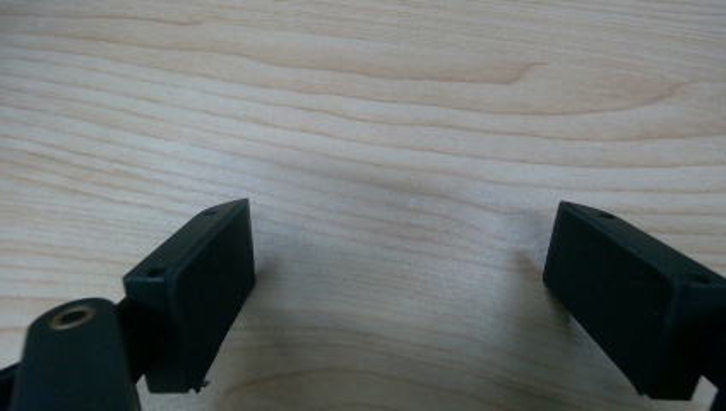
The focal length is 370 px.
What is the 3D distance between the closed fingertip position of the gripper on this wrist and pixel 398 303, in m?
0.030

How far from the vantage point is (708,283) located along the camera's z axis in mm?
63

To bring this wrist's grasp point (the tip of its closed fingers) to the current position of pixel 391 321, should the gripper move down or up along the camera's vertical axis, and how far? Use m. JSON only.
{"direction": "down", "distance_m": 0.031}

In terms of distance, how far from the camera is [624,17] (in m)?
0.163

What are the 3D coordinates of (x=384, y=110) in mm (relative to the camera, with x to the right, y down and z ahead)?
(9, -39, 150)

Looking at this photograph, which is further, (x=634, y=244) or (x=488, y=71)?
(x=488, y=71)

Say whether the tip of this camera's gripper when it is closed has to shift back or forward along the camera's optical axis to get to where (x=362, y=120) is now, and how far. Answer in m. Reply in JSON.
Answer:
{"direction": "forward", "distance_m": 0.036}

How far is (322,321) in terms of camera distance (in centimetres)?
12.7

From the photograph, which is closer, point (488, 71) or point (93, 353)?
point (93, 353)

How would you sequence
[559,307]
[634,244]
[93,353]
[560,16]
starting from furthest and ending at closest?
[560,16], [559,307], [634,244], [93,353]

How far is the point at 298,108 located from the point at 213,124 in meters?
0.035

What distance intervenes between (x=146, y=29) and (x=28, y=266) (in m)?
0.109

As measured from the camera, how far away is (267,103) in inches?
5.98

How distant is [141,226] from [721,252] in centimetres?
20.8

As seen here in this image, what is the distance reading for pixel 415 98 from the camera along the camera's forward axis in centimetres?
15.1

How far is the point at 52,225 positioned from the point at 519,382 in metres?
0.175

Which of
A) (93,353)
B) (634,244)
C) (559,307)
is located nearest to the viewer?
(93,353)

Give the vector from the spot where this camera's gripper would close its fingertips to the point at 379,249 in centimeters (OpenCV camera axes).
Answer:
(-0.3, 0.7, 2.0)

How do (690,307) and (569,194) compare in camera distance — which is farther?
(569,194)

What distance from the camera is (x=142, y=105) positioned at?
0.502 feet

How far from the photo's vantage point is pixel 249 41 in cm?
16.3

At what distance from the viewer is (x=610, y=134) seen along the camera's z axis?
0.144m

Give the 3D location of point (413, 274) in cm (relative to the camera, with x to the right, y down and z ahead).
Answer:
(1.8, 2.4, 13.0)

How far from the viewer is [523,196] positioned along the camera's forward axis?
137mm

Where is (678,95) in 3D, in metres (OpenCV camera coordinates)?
(0.127, -0.045, 0.147)

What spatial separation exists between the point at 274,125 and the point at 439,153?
2.59 inches
